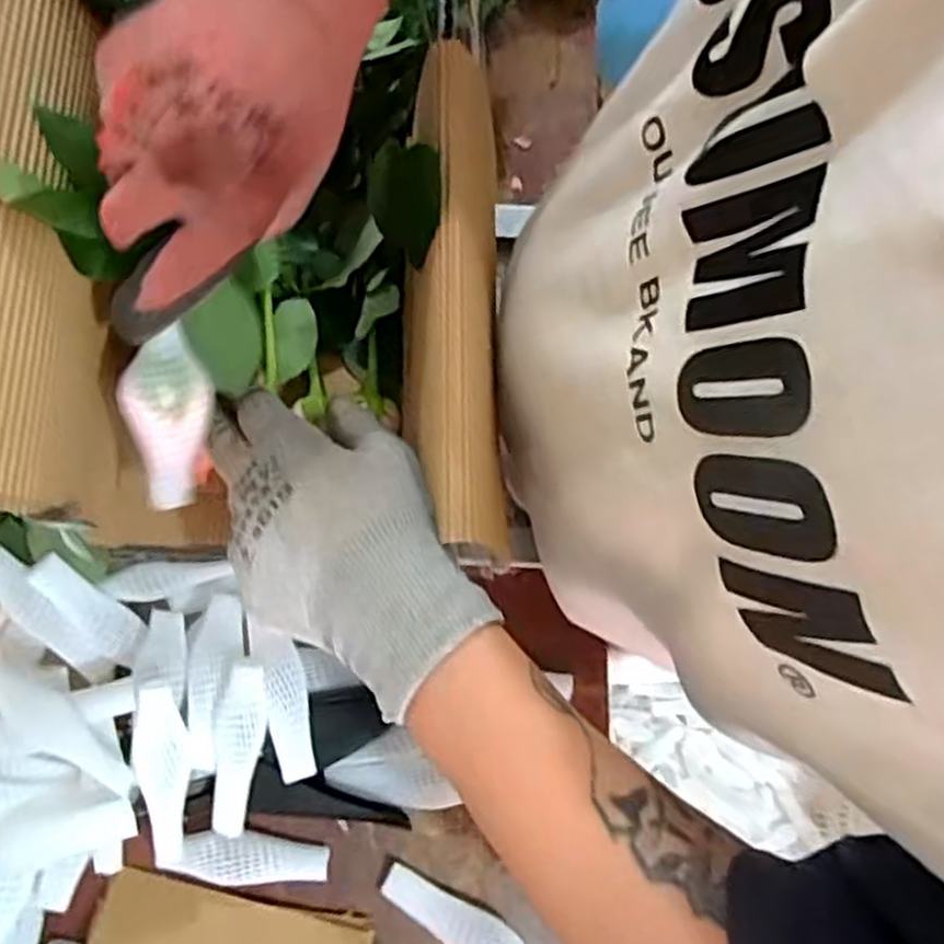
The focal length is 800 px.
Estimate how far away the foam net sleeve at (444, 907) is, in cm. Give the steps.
Opposite edges: (386, 868), (524, 943)
True size ≈ 8.1 cm
Size in the image = sqrt((524 - 386)^2 + (943 - 868)^2) = 157 px
Depth = focal length * true size / size in the image = 800 * 8.1 / 157 = 41.3 cm
